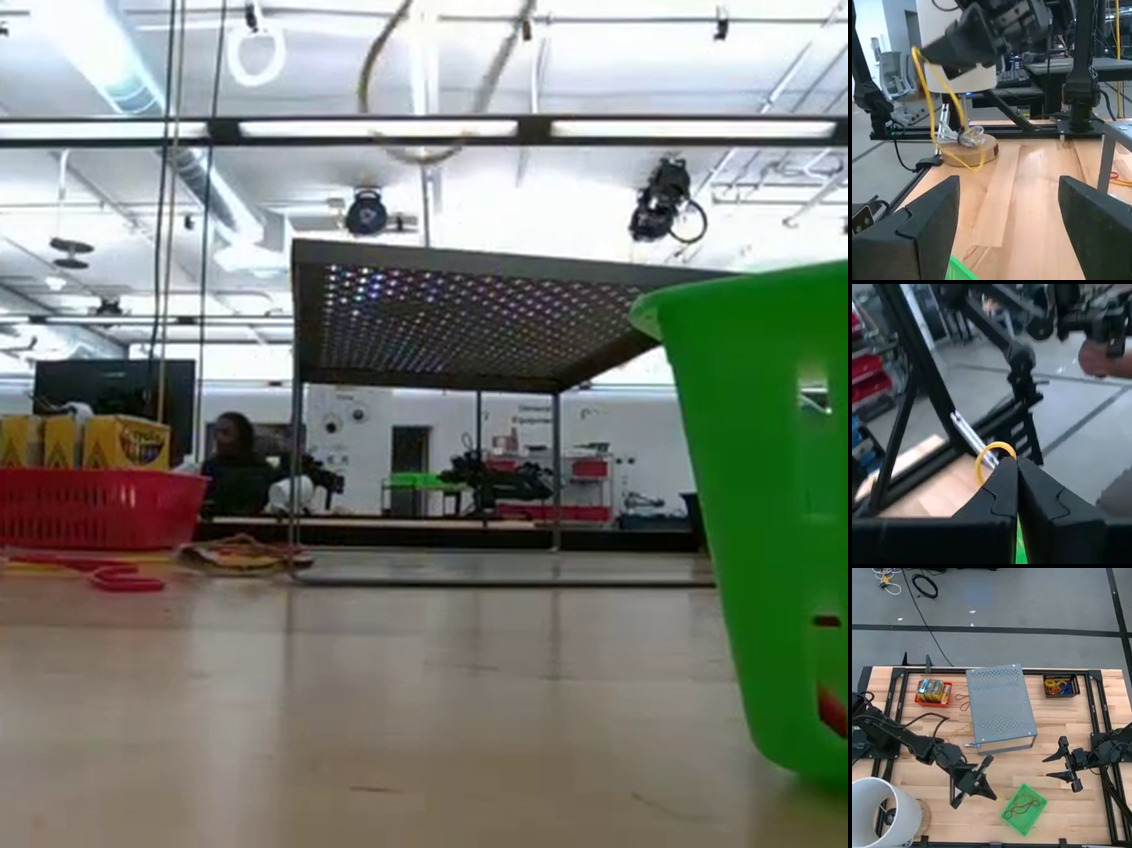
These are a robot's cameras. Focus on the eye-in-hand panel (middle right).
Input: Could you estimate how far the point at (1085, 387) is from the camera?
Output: 2.49 meters.
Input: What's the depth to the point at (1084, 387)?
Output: 2.52 meters.
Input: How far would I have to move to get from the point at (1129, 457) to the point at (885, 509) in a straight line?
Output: 1.47 meters.
